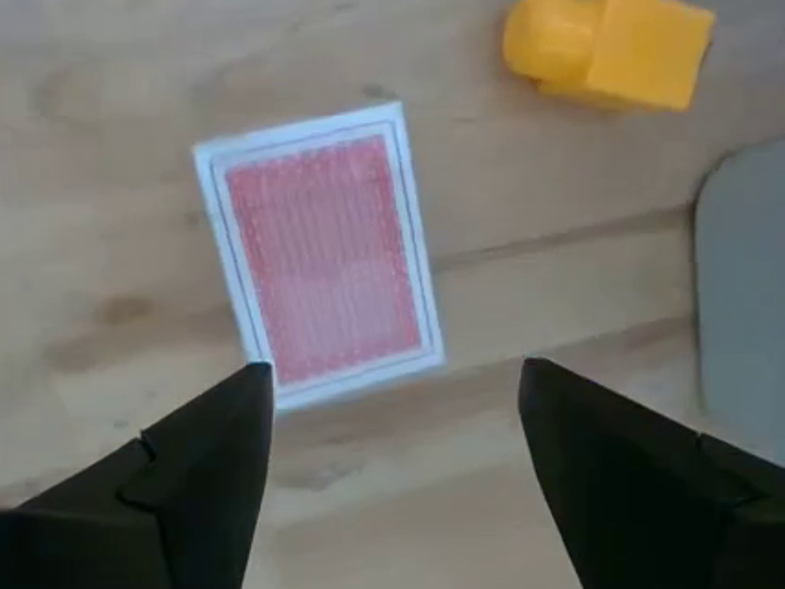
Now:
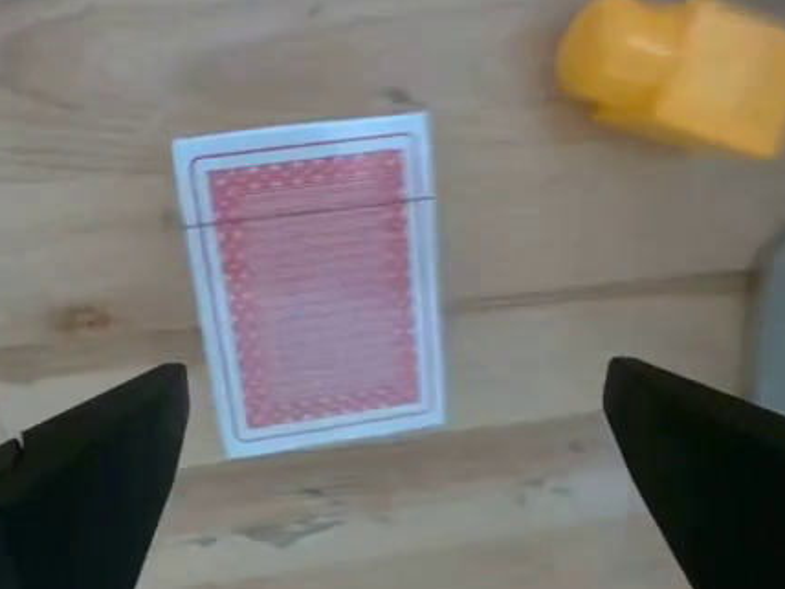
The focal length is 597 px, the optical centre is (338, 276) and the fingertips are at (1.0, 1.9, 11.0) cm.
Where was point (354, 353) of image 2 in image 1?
[362, 312]
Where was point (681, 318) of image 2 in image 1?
[638, 253]
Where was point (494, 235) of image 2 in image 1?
[468, 199]
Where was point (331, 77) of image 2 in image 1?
[317, 81]
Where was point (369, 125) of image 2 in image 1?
[353, 118]
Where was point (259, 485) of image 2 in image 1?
[292, 438]
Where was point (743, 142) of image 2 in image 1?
[663, 99]
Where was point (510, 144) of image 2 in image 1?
[472, 121]
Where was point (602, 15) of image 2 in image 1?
[533, 7]
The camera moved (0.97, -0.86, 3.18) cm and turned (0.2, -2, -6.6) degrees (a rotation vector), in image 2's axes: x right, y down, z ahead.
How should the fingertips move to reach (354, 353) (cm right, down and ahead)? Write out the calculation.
Same point in image 1: (362, 312)
Lens distortion: small
With the camera's turn undone = (362, 312) rotated by (-0.2, 2, 6.6) degrees = (378, 318)
Shift in y = 318 - 353 = -35 px
Pixels from centre = 318 - 276 = 42 px
Depth = (focal length × move down - pixels from centre × move ahead) / shift = (597 × (-0.86) - 42 × 3.18) / (-35) = (-513.42 - 133.56) / (-35) = -646.98 / (-35) = 18.5 cm
Right of the camera = (x - centre x) × depth / focal length = (354 - 338) × 18.5 / 597 = 0.5 cm
Down from the camera = (y - centre y) × depth / focal length = (353 - 276) × 18.5 / 597 = 2.4 cm
Offset = (right, down, depth) - fingertips = (0.5, 2.4, 18.5) - (1.0, 1.9, 11.0) = (-0.5, 0.5, 7.5) cm
Would closing now pinch that exact spot? no
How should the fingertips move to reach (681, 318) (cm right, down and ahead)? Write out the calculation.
Same point in image 1: (638, 253)
Lens distortion: small
With the camera's turn undone = (638, 253) rotated by (-0.2, 2, 6.6) degrees = (665, 291)
Shift in y = 291 - 318 = -27 px
Pixels from centre = 291 - 276 = 15 px
Depth = (focal length × move down - pixels from centre × move ahead) / shift = (597 × (-0.86) - 15 × 3.18) / (-27) = (-513.42 - 47.7) / (-27) = -561.12 / (-27) = 20.8 cm
Right of the camera ≈ 12.1 cm
Down from the camera ≈ 1.5 cm
Offset = (right, down, depth) - fingertips = (12.1, 1.5, 20.8) - (1.0, 1.9, 11.0) = (11.1, -0.4, 9.8) cm
Would closing now pinch that exact spot? no
